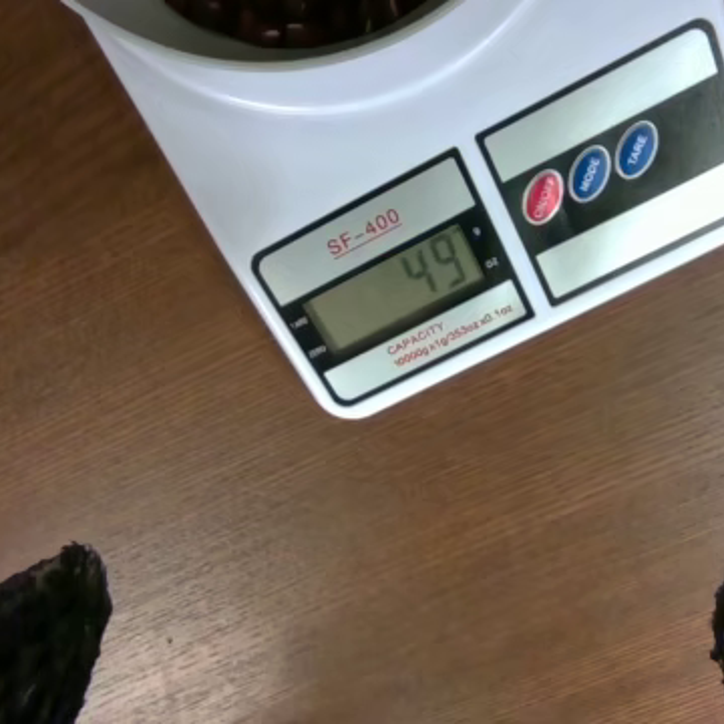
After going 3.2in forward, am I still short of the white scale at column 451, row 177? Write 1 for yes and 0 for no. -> 1
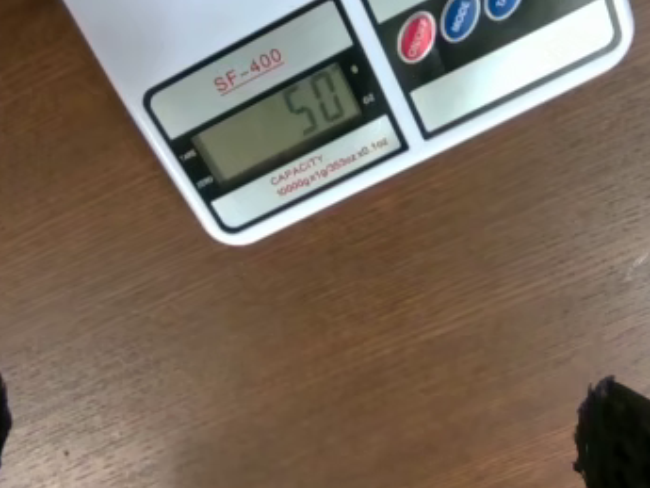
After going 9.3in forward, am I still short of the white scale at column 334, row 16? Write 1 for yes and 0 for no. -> 0
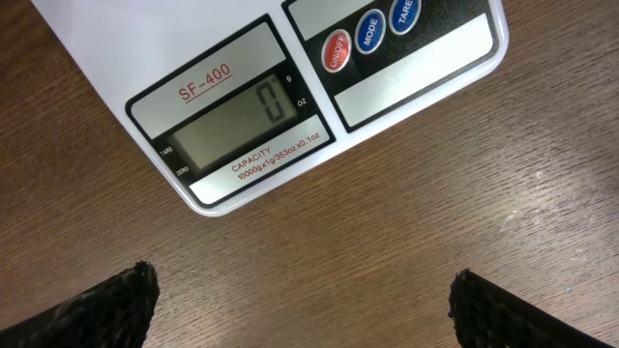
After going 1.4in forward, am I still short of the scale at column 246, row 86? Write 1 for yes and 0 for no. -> 1
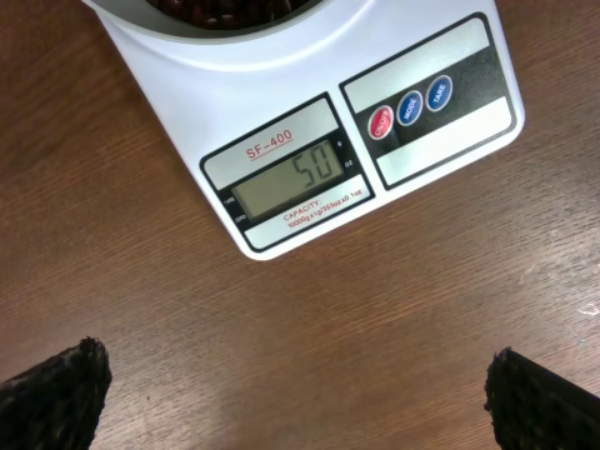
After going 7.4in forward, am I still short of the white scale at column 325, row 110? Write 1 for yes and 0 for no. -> 0
